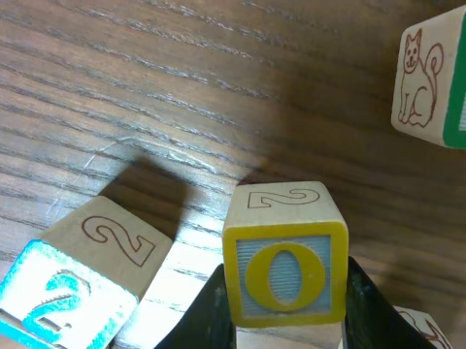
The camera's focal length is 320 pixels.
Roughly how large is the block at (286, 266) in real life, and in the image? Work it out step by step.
Real span: about 4.0 cm
Edges: (282, 183), (289, 325)
Span in pixels = sqrt((289 - 282)^2 + (325 - 183)^2) = 142 px
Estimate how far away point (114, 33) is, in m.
0.090
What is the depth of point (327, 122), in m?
0.100
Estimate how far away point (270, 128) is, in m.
0.100
